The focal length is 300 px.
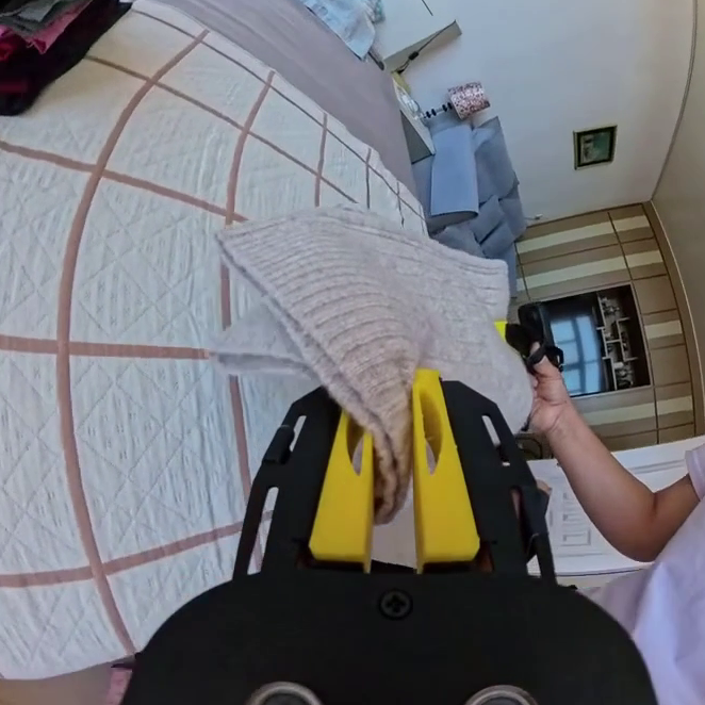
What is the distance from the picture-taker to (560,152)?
1876 millimetres

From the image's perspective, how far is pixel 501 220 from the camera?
7.981 feet

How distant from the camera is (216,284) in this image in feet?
0.99

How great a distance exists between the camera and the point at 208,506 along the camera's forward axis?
0.24 metres

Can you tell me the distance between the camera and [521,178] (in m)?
2.30

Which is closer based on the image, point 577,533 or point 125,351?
point 125,351

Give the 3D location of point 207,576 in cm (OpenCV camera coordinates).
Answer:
(-14.3, 20.5, 21.4)

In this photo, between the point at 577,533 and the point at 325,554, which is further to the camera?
the point at 577,533

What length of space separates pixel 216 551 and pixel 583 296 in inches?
154.04

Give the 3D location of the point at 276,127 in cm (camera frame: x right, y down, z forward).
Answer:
(-13.8, -38.5, 42.5)

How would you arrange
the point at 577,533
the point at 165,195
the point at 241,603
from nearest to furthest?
the point at 241,603, the point at 165,195, the point at 577,533

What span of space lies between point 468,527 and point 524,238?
3.99 meters

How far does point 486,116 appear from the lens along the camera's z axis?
1526 mm

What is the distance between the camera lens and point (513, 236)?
110.44 inches

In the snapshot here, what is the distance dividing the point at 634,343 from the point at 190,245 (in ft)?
13.52

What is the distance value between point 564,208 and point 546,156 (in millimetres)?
1057

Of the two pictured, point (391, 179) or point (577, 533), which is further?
point (577, 533)

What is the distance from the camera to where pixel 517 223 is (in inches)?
103.87

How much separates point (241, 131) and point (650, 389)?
12.935 ft

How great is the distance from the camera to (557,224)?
9.511ft

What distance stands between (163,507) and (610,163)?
3.62 meters

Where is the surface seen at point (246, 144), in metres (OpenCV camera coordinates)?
(-0.160, -0.304, 0.367)

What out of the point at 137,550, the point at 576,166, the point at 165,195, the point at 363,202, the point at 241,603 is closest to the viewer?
the point at 241,603
